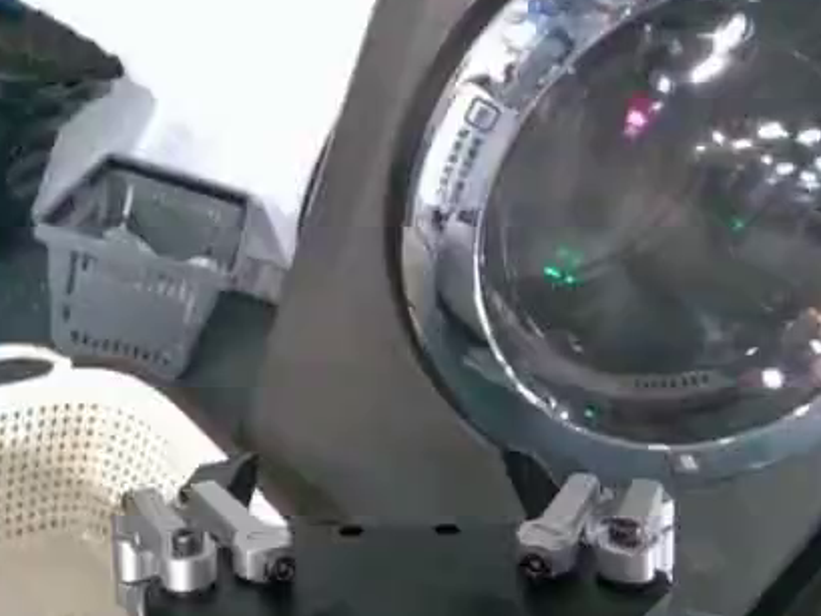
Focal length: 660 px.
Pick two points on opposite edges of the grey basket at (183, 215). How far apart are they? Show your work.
Real size ~ 24.6 cm
Edge pixels: (41, 239), (222, 292)
Size in the image = sqrt((222 - 41)**2 + (292 - 239)**2) = 189 px
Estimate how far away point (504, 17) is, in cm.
50.3
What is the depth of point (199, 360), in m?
1.115
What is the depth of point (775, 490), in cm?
75.8
